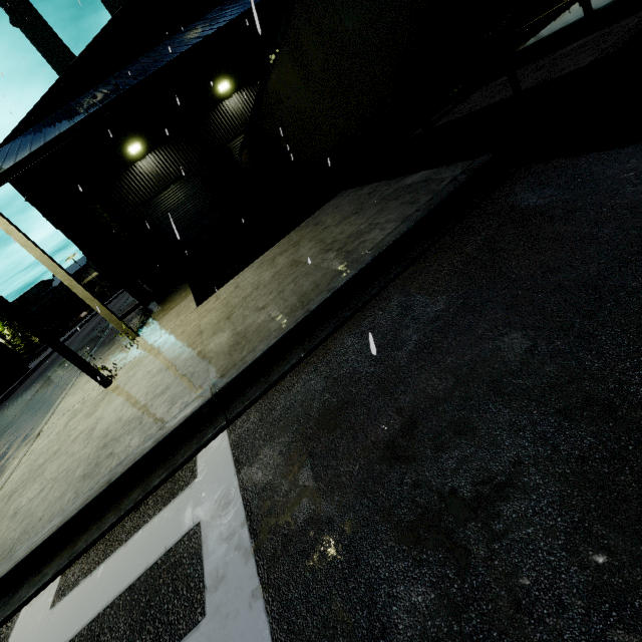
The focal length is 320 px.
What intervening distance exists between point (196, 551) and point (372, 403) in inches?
77.5

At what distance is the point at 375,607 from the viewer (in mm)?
1741

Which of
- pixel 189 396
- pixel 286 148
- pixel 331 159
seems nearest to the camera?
pixel 189 396

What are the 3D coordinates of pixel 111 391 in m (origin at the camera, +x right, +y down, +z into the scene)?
(-4.76, 1.61, 7.31)

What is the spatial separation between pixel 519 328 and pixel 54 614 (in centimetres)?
512

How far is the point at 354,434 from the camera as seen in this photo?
272 centimetres

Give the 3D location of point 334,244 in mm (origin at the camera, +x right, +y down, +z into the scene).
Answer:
(259, -1465, 6129)

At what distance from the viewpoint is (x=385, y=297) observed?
4121 millimetres

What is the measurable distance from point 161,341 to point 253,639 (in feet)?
24.6

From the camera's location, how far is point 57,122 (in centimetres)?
1055

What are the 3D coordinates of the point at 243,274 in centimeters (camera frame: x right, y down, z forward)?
(-212, -127, 877)

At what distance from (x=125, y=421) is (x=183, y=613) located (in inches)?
146

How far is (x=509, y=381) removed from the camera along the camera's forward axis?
2.29m

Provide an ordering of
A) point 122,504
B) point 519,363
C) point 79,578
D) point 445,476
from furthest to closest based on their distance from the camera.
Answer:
1. point 122,504
2. point 79,578
3. point 519,363
4. point 445,476

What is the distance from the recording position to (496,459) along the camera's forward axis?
6.40 ft

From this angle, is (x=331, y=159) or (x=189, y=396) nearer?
(x=189, y=396)

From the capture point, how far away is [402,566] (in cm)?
181

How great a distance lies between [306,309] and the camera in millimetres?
4508

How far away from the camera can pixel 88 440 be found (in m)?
5.66

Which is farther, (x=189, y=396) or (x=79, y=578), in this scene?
(x=189, y=396)

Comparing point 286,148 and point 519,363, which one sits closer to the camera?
point 519,363

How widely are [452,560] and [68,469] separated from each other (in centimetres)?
597

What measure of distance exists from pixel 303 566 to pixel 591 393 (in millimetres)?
2118
